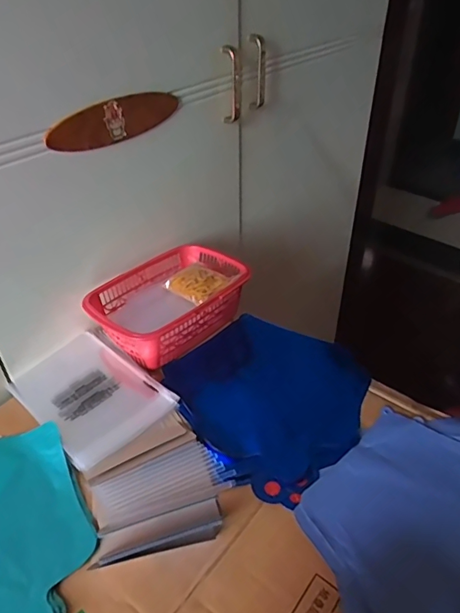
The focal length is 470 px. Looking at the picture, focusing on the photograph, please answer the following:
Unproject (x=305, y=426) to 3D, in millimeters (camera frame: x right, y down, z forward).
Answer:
(87, 139, 550)

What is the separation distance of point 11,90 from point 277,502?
619 mm

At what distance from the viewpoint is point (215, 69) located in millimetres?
665

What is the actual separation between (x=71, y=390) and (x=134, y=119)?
13.76 inches

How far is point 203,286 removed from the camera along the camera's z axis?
65.6cm

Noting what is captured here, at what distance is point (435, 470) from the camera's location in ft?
1.676

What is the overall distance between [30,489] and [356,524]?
0.333m

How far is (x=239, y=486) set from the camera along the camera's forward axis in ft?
1.599

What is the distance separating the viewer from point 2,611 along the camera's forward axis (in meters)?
0.401

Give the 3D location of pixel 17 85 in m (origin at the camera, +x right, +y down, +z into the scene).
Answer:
(-0.286, -0.299, 0.639)

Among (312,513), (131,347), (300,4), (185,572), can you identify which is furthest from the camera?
(300,4)

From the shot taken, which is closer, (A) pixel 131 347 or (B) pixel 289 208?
(A) pixel 131 347

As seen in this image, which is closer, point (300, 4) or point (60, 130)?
point (60, 130)

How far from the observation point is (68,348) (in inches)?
25.95

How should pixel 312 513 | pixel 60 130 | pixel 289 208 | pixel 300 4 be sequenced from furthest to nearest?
1. pixel 289 208
2. pixel 300 4
3. pixel 60 130
4. pixel 312 513

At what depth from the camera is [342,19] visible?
1122 mm

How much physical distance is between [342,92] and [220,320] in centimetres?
84.9

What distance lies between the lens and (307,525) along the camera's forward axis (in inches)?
17.98

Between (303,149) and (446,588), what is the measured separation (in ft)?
3.844

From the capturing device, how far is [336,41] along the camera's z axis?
115.0 cm

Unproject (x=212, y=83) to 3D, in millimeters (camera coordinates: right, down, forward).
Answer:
(-25, -317, 673)

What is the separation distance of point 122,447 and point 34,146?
348 millimetres
